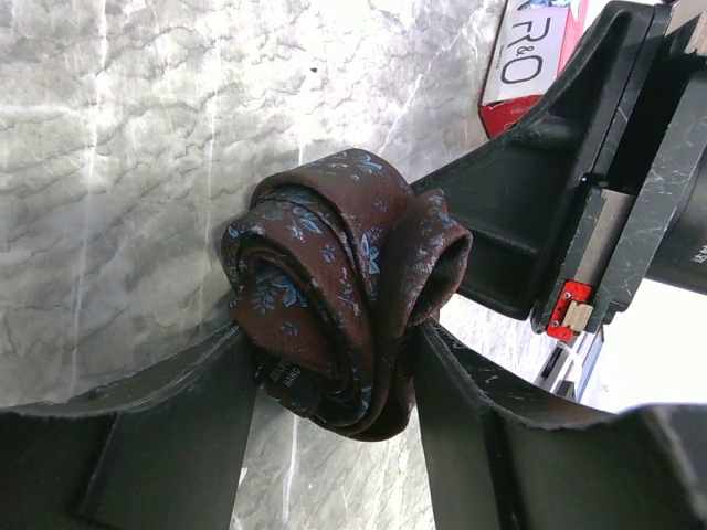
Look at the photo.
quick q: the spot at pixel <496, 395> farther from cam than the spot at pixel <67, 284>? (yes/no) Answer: no
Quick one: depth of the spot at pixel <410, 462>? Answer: 23 cm
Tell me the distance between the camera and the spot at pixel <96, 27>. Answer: 11 cm
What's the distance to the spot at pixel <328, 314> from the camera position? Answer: 12 cm
